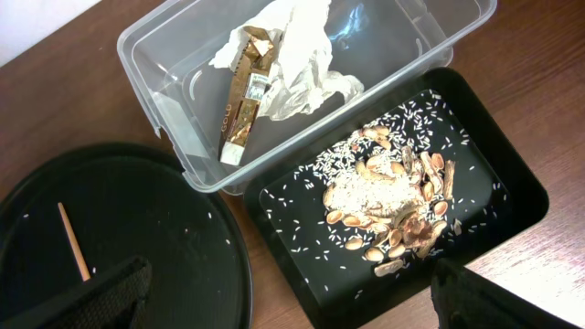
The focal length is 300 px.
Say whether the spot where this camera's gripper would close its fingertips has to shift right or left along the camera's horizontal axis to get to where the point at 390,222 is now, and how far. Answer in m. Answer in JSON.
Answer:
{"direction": "right", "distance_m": 0.114}

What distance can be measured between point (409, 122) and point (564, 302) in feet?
0.821

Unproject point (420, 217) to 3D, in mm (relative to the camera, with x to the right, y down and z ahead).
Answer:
(141, 58, 320)

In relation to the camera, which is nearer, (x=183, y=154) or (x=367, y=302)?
(x=183, y=154)

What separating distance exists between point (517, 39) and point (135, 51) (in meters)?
0.433

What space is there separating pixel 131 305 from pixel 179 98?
1.088 feet

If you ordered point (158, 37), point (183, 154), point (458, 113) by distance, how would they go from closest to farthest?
1. point (183, 154)
2. point (158, 37)
3. point (458, 113)

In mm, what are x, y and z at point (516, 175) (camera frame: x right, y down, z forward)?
(237, 12, 307)

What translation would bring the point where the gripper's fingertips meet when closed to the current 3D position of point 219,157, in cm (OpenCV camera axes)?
(-7.9, -4.2, 24.0)

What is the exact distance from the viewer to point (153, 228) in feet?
1.211

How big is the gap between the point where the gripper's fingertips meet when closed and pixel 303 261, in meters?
0.264

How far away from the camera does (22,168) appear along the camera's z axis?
40.5 cm

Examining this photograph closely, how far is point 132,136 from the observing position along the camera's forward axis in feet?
1.284

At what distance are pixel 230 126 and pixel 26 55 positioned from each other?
0.344 meters

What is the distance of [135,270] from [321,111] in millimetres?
297

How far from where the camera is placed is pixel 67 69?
1.361 ft

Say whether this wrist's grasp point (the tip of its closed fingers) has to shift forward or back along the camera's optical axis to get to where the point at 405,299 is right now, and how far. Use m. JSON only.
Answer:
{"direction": "forward", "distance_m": 0.206}

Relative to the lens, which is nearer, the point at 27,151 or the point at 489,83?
the point at 489,83

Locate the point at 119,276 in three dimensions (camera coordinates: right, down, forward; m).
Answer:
(-0.045, 0.030, 0.078)

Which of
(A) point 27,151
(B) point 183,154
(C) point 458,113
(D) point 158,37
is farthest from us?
(A) point 27,151

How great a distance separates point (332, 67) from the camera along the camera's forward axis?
36.8 cm

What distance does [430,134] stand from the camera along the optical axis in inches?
13.57

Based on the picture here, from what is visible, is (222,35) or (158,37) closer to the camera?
(158,37)

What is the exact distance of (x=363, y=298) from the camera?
1.092 feet

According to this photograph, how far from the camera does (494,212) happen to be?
0.328 metres

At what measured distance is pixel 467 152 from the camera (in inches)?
13.31

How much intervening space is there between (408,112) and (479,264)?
7.40 inches
